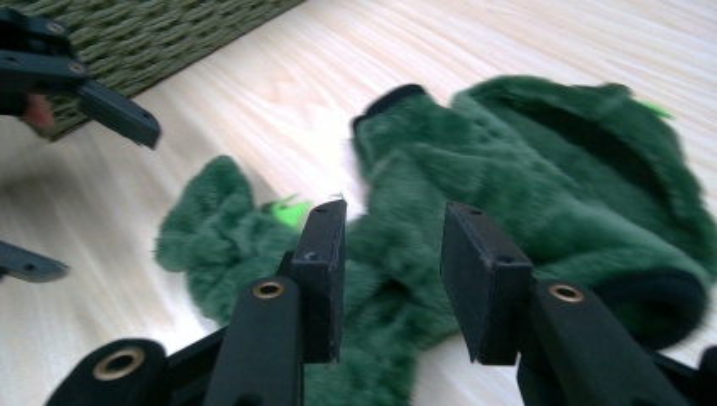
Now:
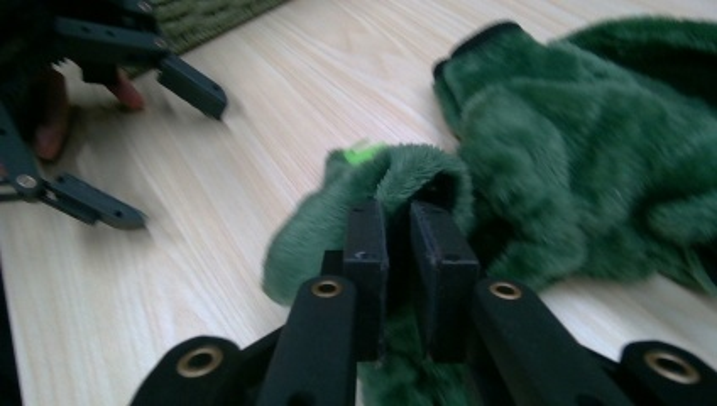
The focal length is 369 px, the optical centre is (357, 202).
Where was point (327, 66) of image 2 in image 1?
[255, 118]
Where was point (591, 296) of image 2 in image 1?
hidden
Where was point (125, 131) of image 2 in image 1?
[55, 192]
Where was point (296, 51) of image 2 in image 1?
[227, 102]
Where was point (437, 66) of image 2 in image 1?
[354, 123]
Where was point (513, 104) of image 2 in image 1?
[409, 173]
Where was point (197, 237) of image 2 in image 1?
[127, 304]
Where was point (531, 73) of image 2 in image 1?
[431, 137]
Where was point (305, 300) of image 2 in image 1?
on the gripper
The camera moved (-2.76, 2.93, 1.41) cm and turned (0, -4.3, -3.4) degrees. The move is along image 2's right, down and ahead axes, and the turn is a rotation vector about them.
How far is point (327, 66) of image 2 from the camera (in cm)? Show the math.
Match in image 1: (255, 118)
Lens distortion: small
With the camera's turn undone = (255, 118) rotated by (0, 4.3, 3.4) degrees = (289, 114)
Parallax in y = 114 − 66 = 48 px
Pixels from centre = 114 − 202 = -88 px
Depth = (focal length × move down − pixels from centre × move ahead) / parallax = (369 × 2.93 − (-88) × 1.41) / 48 = (1081.17 − (-124.08)) / 48 = 1205.25 / 48 = 25.1 cm
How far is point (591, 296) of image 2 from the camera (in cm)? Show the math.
Match in image 1: hidden, so can't triangulate
Depth by eye ≈ 14.9 cm
